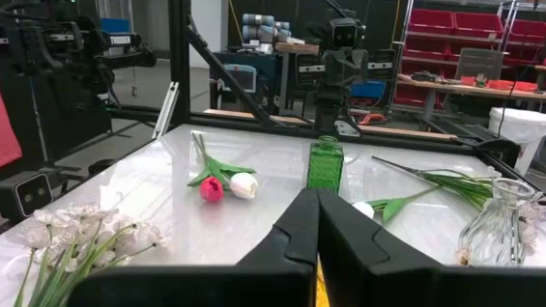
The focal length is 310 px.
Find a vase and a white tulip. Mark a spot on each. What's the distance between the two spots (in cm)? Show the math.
Vase: at (491, 245), depth ≈ 32.1 cm
White tulip: at (244, 183), depth ≈ 44.6 cm
Offset in the image plane ≈ 27.8 cm
Depth offset = 44.6 - 32.1 = 12.5 cm
Straight-line distance = sqrt(offset in the image plane^2 + depth offset^2) = sqrt(27.8^2 + 12.5^2) = 30.5 cm
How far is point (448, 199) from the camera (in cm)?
51.3
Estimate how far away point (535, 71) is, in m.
3.389
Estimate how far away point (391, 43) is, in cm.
370.3
